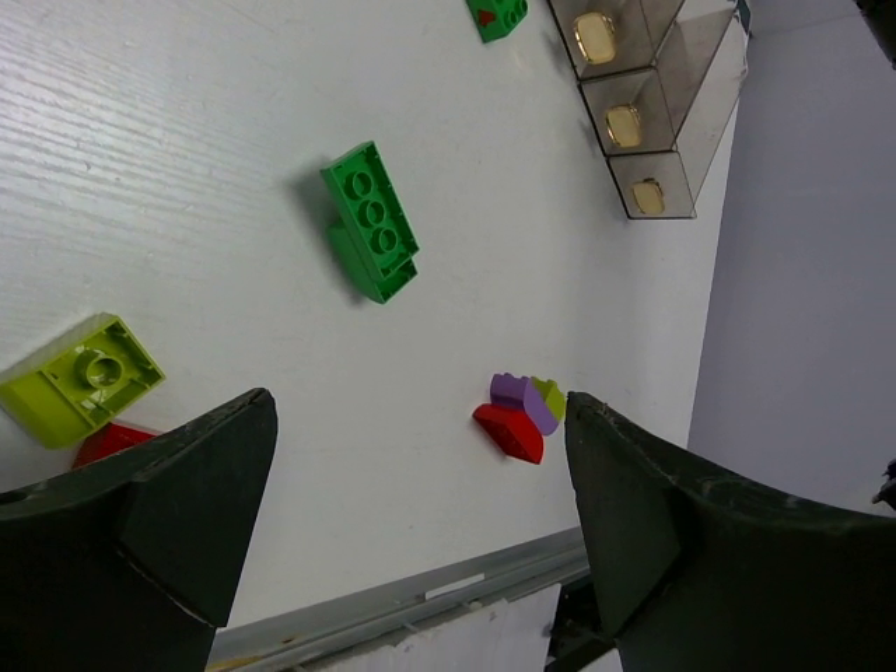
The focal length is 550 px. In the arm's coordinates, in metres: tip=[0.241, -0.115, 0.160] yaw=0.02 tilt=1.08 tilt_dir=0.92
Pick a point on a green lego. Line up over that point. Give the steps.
Green lego: at (81, 378)
Going straight down, the gripper lands at: (177, 351)
Gap right in the image ≈ -0.044 m
Gap up in the image ≈ -0.003 m
Image right, in the arm's axes = (cos(yaw), sin(yaw)) = (cos(0.02), sin(0.02)) = (1.000, 0.020)
Image up, in the arm's axes = (-sin(yaw), cos(yaw)) = (-0.020, 1.000)
Move = gap right × image right + gap up × image up = -0.044 × (1.000, 0.020) + (-0.003) × (-0.020, 1.000) = (-0.044, -0.004) m
Goal = tip + move = (0.241, -0.115) + (-0.044, -0.004) = (0.197, -0.119) m
Distance to move = √((-0.044)² + (-0.004)²) = 0.044 m
Lined up already (within 0.02 m)? 0.044 ≥ 0.02, so no
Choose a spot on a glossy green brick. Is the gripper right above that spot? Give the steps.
Glossy green brick: at (356, 178)
Going straight down, the gripper lands at: (177, 351)
Gap right in the image ≈ 0.080 m
Gap up in the image ≈ 0.082 m
Image right, in the arm's axes = (cos(yaw), sin(yaw)) = (cos(0.02), sin(0.02)) = (1.000, 0.020)
Image up, in the arm's axes = (-sin(yaw), cos(yaw)) = (-0.020, 1.000)
Move = gap right × image right + gap up × image up = 0.080 × (1.000, 0.020) + 0.082 × (-0.020, 1.000) = (0.078, 0.084) m
Goal = tip + move = (0.241, -0.115) + (0.078, 0.084) = (0.319, -0.031) m
Distance to move = √(0.078² + 0.084²) = 0.115 m
Lined up (within 0.02 m)? 0.115 ≥ 0.02, so no
